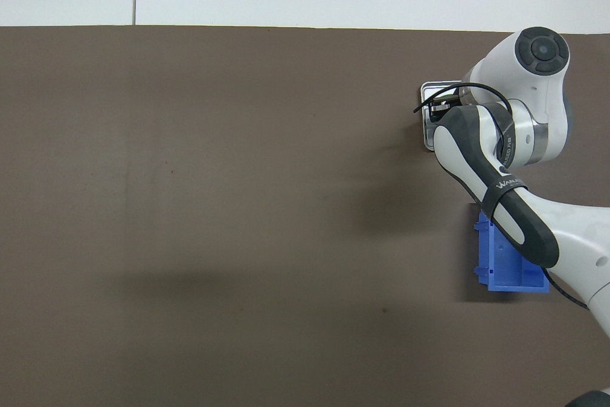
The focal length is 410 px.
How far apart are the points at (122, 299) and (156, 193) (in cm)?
22.3
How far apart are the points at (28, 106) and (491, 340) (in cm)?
107.8
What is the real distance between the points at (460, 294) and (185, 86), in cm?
71.9
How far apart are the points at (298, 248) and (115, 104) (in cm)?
49.0
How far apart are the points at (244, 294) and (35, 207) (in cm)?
46.5
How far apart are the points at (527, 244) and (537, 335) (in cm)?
47.6
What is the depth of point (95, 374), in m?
0.814
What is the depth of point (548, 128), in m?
0.543
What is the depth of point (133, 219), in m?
0.846
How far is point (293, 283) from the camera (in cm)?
84.0
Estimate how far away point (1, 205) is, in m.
0.849
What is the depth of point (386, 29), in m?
0.886
